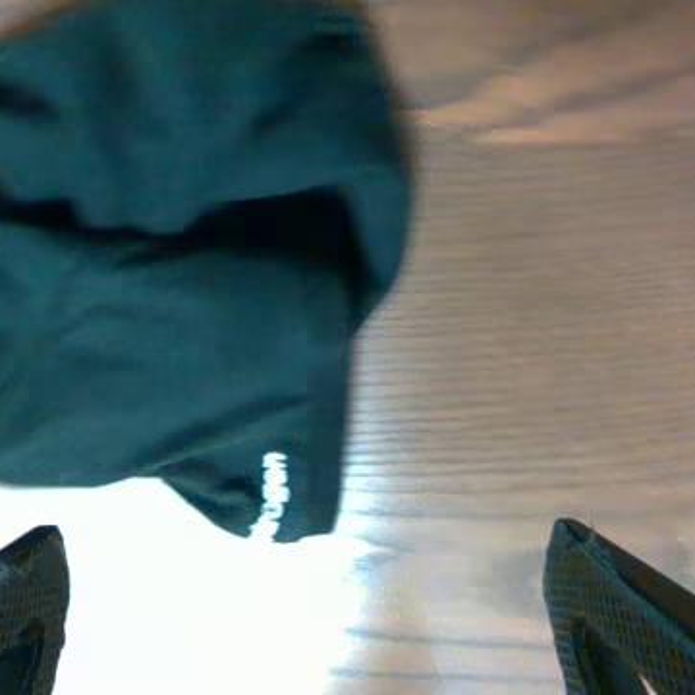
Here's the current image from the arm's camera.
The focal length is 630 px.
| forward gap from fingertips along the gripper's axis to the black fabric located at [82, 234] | 16.8 centimetres. |
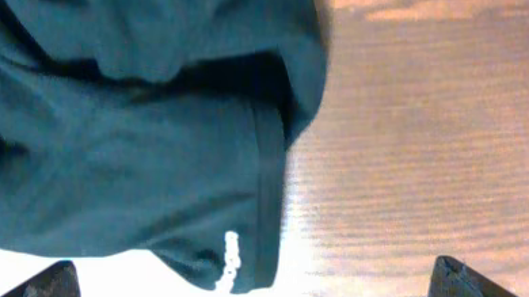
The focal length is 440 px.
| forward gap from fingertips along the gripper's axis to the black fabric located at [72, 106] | 15.0 centimetres. |
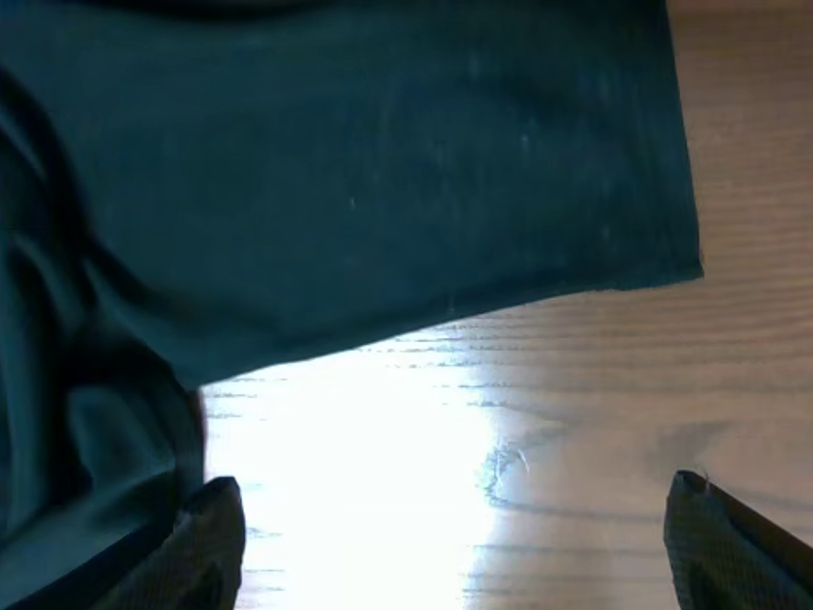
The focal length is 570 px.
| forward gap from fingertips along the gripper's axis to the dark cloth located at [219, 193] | 16.9 centimetres. |
